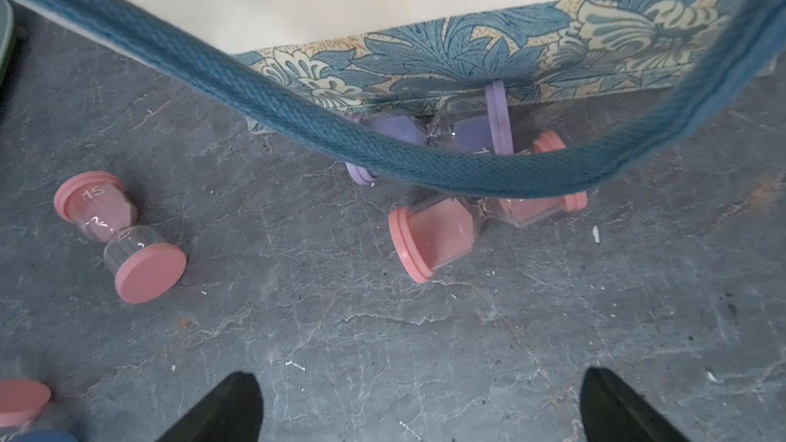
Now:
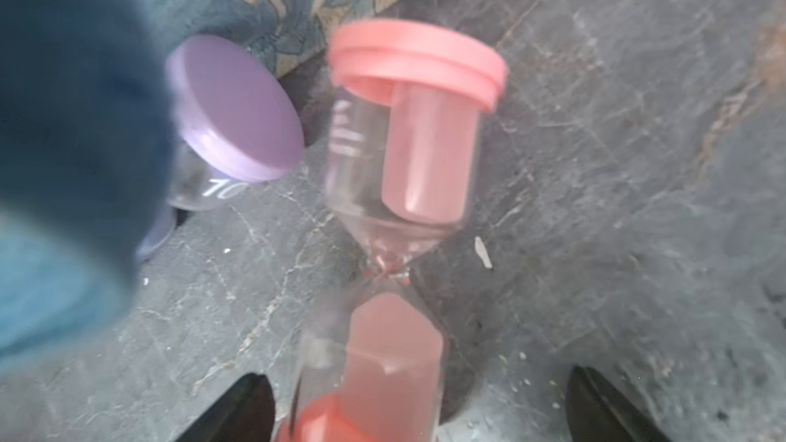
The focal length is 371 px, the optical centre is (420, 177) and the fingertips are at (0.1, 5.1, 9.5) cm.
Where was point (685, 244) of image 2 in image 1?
[696, 260]
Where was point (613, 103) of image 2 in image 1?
[681, 188]
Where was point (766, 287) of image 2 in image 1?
[725, 289]
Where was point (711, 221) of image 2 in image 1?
[710, 254]
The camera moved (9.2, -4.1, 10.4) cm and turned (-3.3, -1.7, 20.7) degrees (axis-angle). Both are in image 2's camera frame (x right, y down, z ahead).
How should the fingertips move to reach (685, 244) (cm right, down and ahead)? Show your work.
Same point in image 1: (696, 260)
Lens distortion: small
Without the rotation = (696, 260) rotated by (3.3, 1.7, -20.7) degrees = (720, 134)
Disparity in y = 134 - 244 = -110 px
Pixels from centre = 134 - 177 = -43 px
Depth = (focal length * move down - pixels from centre * move ahead) / disparity = (371 * (-4.1) - (-43) * 10.4) / (-110) = (-1521.1 - (-447.2)) / (-110) = -1073.9 / (-110) = 9.8 cm
Right of the camera: about 7.1 cm
Down from the camera: about 1.6 cm
Offset = (right, down, depth) - fingertips = (7.1, 1.6, 9.8) - (0.1, 5.1, 9.5) = (7.0, -3.5, 0.3) cm
Between the fingers? no
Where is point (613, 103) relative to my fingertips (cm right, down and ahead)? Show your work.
Same point in image 1: (681, 188)
Lens distortion: small
Without the rotation = (681, 188) rotated by (3.3, 1.7, -20.7) degrees = (682, 69)
Disparity in x = 682 - 613 = 69 px
Pixels from centre = 682 - 420 = 262 px
Depth = (focal length * move right - pixels from centre * move ahead) / disparity = (371 * 9.2 - 262 * 10.4) / 69 = (3413.2 - 2724.8) / 69 = 688.4 / 69 = 10.0 cm
Right of the camera = (x - centre x) * depth / focal length = (613 - 420) * 10.0 / 371 = 5.2 cm
Down from the camera = (y - centre y) * depth / focal length = (103 - 177) * 10.0 / 371 = -2.0 cm
Offset = (right, down, depth) - fingertips = (5.2, -2.0, 10.0) - (0.1, 5.1, 9.5) = (5.1, -7.1, 0.5) cm
Between the fingers? no
